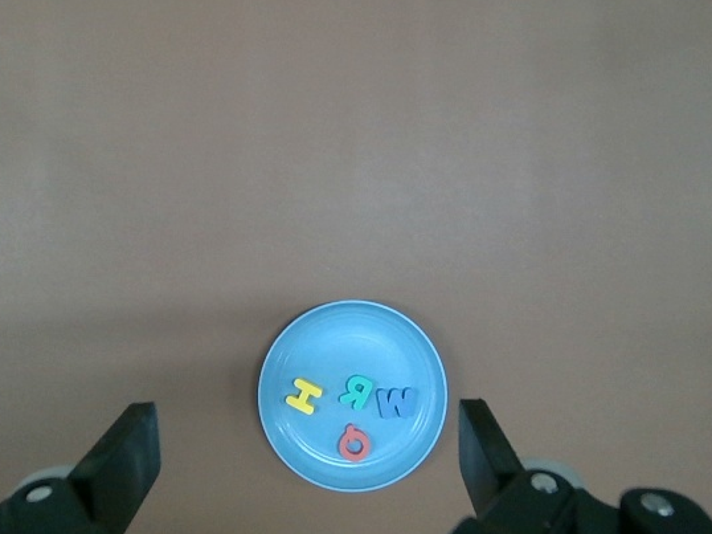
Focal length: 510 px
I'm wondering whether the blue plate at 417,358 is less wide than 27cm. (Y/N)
Y

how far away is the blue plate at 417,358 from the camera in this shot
55.1cm

